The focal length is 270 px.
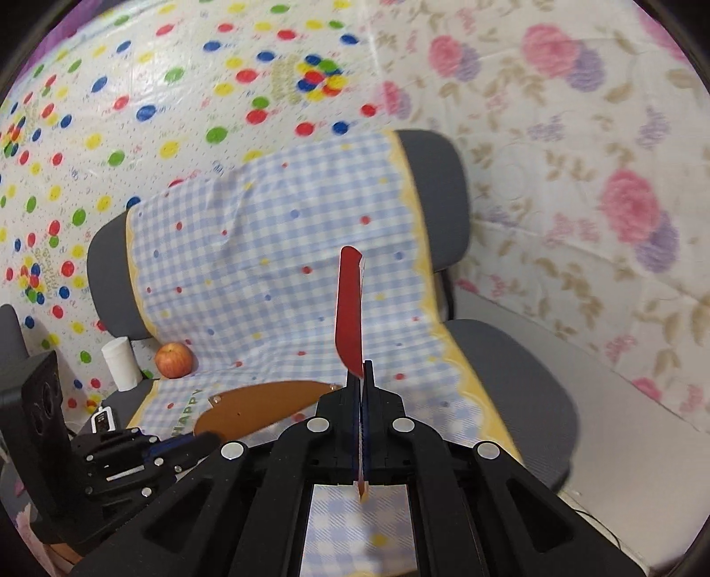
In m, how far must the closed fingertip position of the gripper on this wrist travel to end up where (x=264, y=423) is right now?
0.112

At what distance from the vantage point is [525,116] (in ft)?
1.048

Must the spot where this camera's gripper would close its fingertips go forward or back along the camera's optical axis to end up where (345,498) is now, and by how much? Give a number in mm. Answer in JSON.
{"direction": "forward", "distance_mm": 87}

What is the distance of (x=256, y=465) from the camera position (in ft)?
0.216

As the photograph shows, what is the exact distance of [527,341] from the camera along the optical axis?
506 mm

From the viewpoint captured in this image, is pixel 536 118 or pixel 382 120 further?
pixel 382 120

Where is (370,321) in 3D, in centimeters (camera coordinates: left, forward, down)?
(-2.3, 49.6, 3.5)

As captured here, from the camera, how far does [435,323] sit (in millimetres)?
473

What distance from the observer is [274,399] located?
0.696ft

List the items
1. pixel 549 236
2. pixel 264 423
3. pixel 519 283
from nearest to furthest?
pixel 264 423 < pixel 549 236 < pixel 519 283

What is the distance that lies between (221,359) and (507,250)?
61.4cm

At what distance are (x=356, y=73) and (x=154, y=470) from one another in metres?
0.864

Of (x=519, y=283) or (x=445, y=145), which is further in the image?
(x=519, y=283)

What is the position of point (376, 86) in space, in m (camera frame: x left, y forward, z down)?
(-0.051, 0.590, -0.606)

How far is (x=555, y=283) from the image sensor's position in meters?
0.402

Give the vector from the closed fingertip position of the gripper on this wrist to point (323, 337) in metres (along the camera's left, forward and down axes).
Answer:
(0.064, 0.366, 0.027)

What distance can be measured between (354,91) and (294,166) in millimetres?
382

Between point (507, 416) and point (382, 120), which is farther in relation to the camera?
point (382, 120)

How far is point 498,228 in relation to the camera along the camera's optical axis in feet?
1.617

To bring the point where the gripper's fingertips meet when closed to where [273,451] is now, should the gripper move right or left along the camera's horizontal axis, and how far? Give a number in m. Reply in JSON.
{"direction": "left", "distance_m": 0.024}

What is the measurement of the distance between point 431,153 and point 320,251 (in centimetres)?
26.3

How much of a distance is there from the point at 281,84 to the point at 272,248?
45.8 centimetres

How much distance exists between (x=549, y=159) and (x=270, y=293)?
1.755ft

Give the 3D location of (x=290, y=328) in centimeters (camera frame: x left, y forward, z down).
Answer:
(12.5, 49.3, 4.8)

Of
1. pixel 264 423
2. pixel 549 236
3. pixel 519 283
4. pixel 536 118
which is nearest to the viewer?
pixel 264 423

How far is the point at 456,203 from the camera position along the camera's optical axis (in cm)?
43.4

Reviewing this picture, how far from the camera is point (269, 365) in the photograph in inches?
17.17
